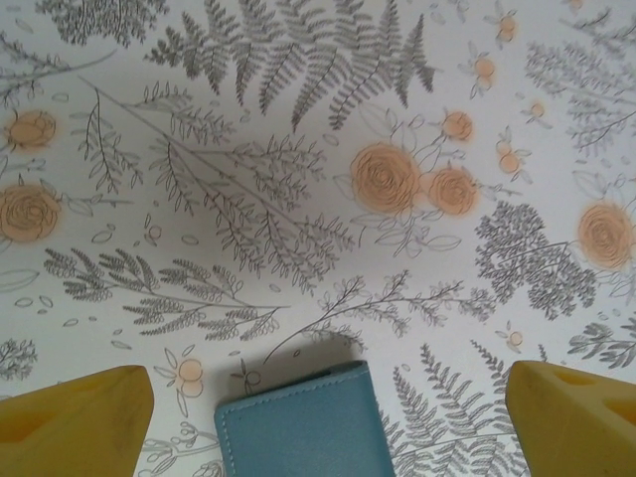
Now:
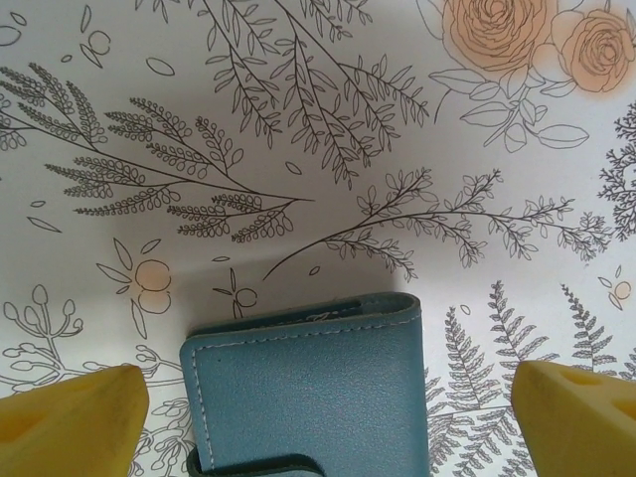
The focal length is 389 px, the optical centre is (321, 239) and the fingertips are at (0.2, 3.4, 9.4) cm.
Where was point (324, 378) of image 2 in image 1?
[310, 422]
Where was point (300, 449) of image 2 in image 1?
out of view
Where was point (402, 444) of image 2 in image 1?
[372, 466]
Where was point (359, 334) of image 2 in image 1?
[328, 388]
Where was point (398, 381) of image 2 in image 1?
[361, 418]
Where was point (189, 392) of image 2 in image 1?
[221, 444]
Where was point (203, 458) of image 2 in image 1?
out of view
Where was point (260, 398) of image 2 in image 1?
[270, 443]
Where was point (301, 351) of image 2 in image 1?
[293, 405]
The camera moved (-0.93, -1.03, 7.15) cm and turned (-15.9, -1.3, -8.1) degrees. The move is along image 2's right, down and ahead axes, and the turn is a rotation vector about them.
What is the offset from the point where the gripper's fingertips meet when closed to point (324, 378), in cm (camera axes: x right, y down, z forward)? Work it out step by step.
In image 1: (310, 422)
Lens distortion: small
Corrected for the turn = (310, 422) rotated by (15.9, 1.3, 8.1) degrees = (303, 300)
Parallax in y = 300 - 378 = -78 px
Pixels from centre = 300 - 239 = 61 px
Depth = (focal length * move down - pixels from centre * move ahead) / parallax = (389 * (-1.03) - 61 * 7.15) / (-78) = (-400.67 - 436.15) / (-78) = -836.82 / (-78) = 10.7 cm
Right of the camera = (x - centre x) * depth / focal length = (324 - 321) * 10.7 / 389 = 0.1 cm
Down from the camera = (y - centre y) * depth / focal length = (378 - 239) * 10.7 / 389 = 3.8 cm
Offset = (right, down, depth) - fingertips = (0.1, 3.8, 10.7) - (0.2, 3.4, 9.4) = (-0.1, 0.4, 1.3) cm
Between the fingers? maybe
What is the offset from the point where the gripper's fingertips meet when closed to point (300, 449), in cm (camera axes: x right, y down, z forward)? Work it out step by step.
In image 1: out of view, so can't triangulate
Estimated depth ~ 11.8 cm
Right of the camera = (x - centre x) * depth / focal length = (300 - 321) * 11.8 / 389 = -0.6 cm
Down from the camera = (y - centre y) * depth / focal length = (449 - 239) * 11.8 / 389 = 6.4 cm
Offset = (right, down, depth) - fingertips = (-0.6, 6.4, 11.8) - (0.2, 3.4, 9.4) = (-0.8, 3.0, 2.4) cm
Between the fingers? no
